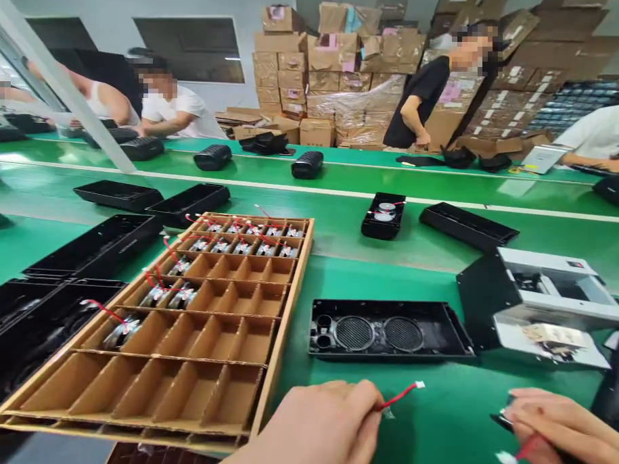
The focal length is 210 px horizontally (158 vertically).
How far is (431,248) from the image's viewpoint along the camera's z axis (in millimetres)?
558

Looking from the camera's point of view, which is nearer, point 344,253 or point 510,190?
point 344,253

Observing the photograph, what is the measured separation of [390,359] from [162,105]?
224.9cm

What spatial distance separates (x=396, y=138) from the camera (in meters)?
1.587

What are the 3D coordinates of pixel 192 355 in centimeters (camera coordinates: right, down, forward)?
(-14.9, 21.2, 28.2)

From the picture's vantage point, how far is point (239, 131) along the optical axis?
3.247 m

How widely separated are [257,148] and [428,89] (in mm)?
1075

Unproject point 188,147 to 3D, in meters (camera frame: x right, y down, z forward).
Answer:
(-0.902, -0.844, 1.690)

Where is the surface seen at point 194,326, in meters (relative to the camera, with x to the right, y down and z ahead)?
(-0.182, 0.201, 0.351)

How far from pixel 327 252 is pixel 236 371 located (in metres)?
0.335

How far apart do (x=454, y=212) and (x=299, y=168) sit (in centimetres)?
61.8

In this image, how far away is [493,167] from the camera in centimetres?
105.7

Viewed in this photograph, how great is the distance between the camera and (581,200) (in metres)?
0.930

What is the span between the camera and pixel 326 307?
1.243 feet

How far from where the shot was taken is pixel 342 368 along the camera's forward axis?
0.319 meters

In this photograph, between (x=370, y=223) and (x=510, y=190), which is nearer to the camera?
(x=370, y=223)

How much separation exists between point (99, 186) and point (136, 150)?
447 millimetres

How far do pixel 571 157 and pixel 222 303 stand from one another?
1.925 meters

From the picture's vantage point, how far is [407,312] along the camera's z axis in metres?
0.368

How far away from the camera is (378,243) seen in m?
0.577
